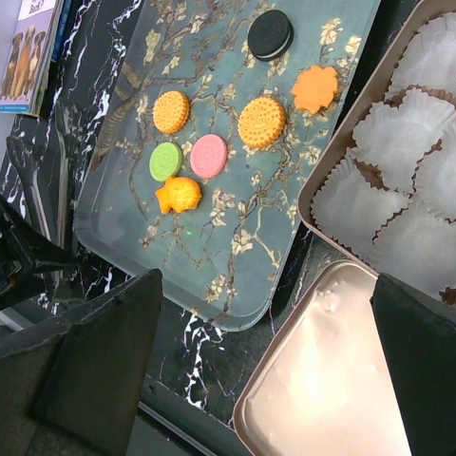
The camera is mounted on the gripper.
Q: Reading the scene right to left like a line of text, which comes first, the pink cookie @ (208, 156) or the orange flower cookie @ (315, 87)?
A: The orange flower cookie.
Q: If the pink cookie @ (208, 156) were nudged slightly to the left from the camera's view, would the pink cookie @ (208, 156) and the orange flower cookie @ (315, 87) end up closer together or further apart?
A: Further apart.
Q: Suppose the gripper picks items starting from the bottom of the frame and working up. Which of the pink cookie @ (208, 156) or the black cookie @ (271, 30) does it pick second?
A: The black cookie.
